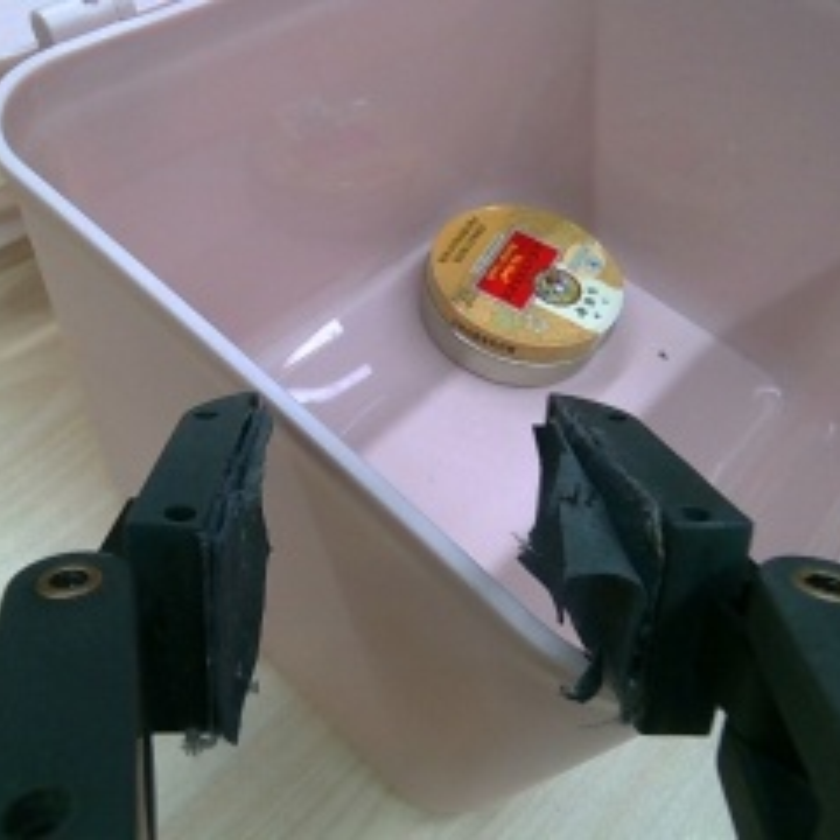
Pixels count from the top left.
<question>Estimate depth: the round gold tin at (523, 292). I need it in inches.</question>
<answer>roughly 10.3 in</answer>
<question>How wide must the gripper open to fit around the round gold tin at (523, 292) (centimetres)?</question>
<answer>roughly 6.9 cm</answer>
